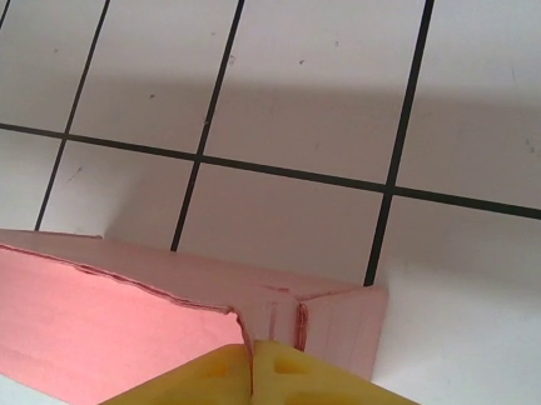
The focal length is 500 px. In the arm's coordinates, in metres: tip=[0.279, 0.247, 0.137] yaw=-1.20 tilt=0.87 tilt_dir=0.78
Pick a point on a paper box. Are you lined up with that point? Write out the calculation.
Paper box: at (78, 323)
Spot straight below the gripper: (362, 360)
Error right in the image ≈ -0.065 m
Error up in the image ≈ 0.011 m
Image right, in the arm's axes = (cos(yaw), sin(yaw)) = (cos(-1.20), sin(-1.20)) = (0.362, -0.932)
Image up, in the arm's axes = (-sin(yaw), cos(yaw)) = (0.932, 0.362)
Move = error right × image right + error up × image up = -0.065 × (0.362, -0.932) + 0.011 × (0.932, 0.362) = (-0.013, 0.065) m
Target = tip + move = (0.279, 0.247) + (-0.013, 0.065) = (0.266, 0.312) m
Length of the move = √((-0.013)² + 0.065²) = 0.066 m
Lined up (within 0.02 m)? 0.066 ≥ 0.02, so no
